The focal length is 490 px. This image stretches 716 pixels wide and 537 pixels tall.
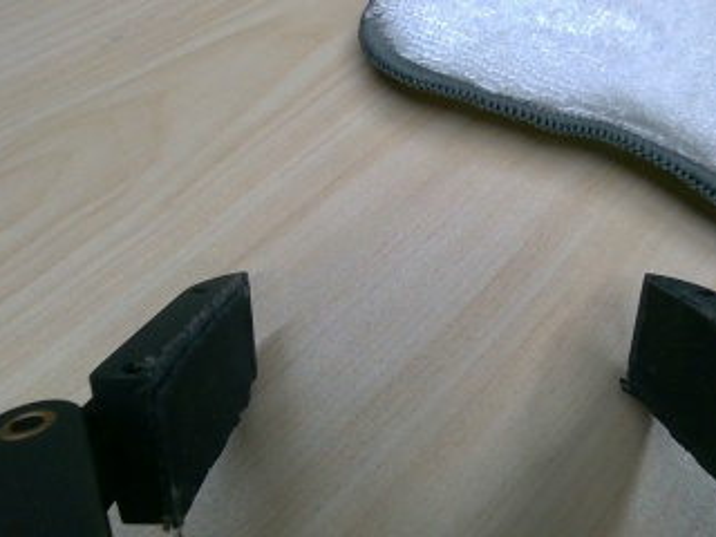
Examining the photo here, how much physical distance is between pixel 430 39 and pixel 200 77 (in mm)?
71

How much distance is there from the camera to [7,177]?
137 millimetres

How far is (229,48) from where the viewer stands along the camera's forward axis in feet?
0.52

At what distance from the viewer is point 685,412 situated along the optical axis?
0.239ft

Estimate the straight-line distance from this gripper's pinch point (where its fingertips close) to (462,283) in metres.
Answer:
0.006

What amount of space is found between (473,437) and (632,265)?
57mm

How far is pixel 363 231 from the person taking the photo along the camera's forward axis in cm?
12.1

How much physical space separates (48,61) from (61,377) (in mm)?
106

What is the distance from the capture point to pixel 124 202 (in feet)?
0.43

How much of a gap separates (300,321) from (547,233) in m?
0.06

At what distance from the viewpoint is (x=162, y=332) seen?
0.236ft

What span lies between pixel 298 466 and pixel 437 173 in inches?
3.11

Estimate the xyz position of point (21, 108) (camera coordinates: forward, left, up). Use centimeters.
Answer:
(15.0, 9.8, 4.7)

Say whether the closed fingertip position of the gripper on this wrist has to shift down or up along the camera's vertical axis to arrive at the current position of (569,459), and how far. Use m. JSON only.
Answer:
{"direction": "down", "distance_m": 0.031}

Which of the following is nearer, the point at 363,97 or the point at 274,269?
the point at 274,269

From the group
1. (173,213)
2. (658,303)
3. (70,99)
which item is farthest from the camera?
(70,99)

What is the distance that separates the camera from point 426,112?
139 millimetres

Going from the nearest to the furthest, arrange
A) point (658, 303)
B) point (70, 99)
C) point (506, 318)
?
1. point (658, 303)
2. point (506, 318)
3. point (70, 99)

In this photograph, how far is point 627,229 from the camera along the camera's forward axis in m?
0.12

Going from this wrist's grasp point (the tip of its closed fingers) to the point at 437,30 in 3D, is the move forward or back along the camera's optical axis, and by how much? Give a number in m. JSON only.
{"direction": "forward", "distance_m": 0.020}

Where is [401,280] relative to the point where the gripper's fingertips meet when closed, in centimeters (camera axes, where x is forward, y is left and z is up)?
(0.2, 0.9, 0.5)

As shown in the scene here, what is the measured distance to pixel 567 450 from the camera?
9.4 centimetres

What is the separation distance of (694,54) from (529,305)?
3.25 inches

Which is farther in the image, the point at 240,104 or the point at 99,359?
the point at 240,104

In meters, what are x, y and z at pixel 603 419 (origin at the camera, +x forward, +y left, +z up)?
(0.096, -0.051, -0.031)

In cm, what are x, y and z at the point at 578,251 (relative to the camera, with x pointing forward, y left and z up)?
(11.4, -5.4, 0.4)

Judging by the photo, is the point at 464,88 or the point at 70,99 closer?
the point at 464,88
